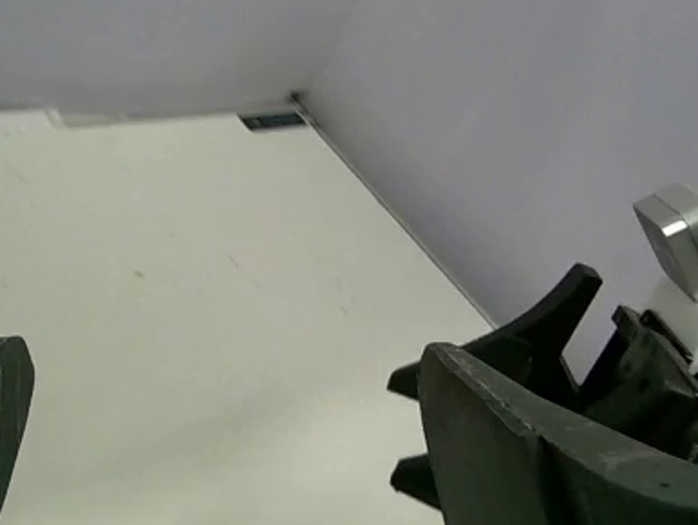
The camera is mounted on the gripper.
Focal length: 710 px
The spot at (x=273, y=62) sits 99 cm from the camera.
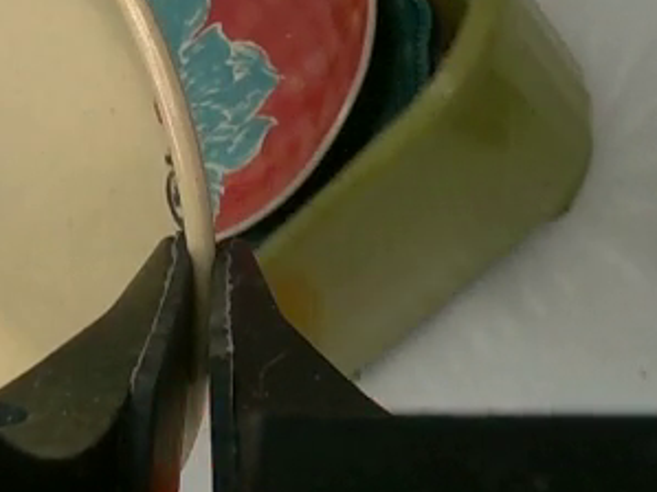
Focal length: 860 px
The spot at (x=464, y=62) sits 27 cm from the camera.
